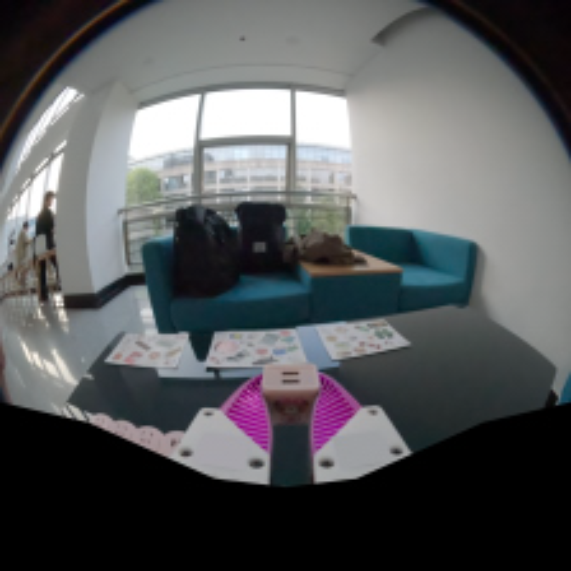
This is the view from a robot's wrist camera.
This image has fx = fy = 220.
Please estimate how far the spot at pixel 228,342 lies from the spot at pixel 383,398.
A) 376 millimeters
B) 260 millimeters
A

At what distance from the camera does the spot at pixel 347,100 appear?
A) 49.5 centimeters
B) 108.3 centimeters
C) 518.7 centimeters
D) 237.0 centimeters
D

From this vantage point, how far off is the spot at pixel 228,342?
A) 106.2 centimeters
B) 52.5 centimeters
B

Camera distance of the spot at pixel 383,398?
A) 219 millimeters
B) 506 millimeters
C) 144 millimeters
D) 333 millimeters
D

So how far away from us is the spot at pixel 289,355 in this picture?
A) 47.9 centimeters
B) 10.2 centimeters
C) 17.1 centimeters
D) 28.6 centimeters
A

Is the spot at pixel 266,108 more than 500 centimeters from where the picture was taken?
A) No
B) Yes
A

